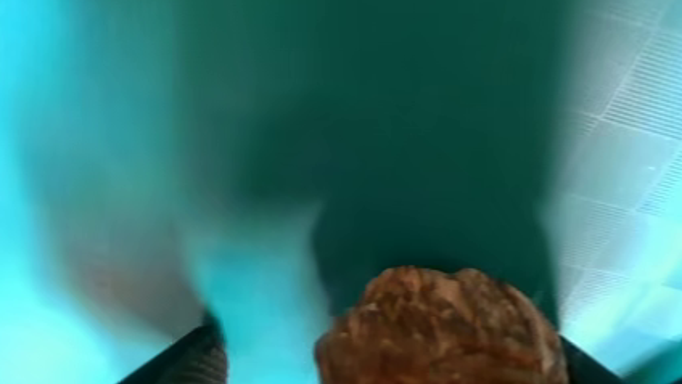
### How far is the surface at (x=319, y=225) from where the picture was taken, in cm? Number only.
8.2

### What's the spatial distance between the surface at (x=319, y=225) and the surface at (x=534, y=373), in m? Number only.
0.037

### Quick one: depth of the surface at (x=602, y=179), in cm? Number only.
7.2

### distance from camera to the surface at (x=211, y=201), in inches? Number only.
3.2

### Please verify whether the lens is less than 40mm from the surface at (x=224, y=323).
No

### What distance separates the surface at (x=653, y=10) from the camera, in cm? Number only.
5.7

